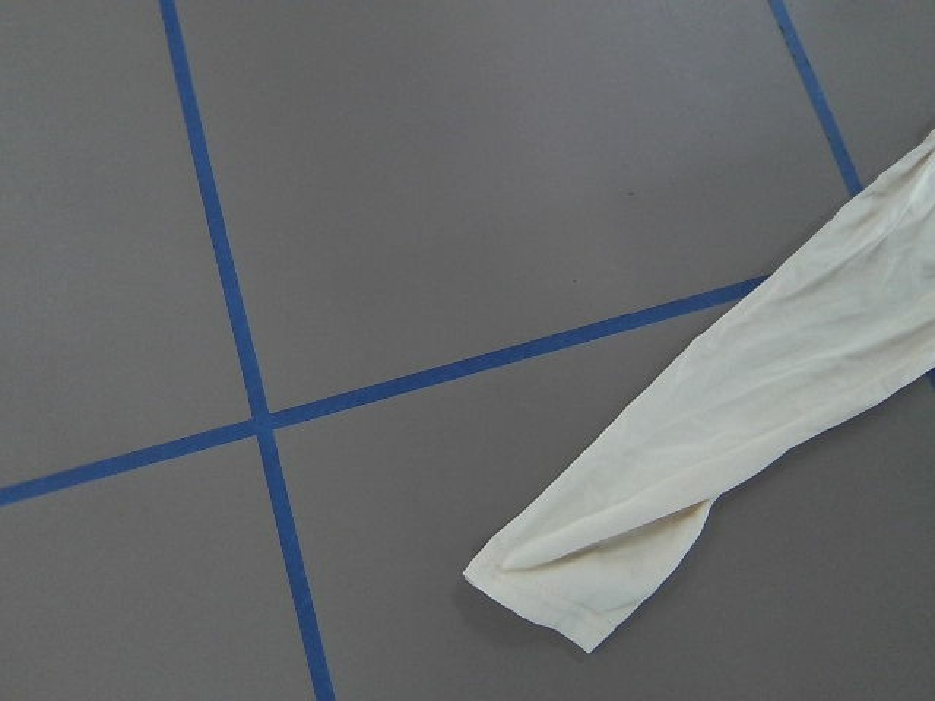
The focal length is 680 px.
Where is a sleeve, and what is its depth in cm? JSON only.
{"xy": [833, 335], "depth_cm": 41.4}
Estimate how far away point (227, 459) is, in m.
0.392
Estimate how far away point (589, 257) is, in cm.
42.4
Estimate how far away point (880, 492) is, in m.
0.400
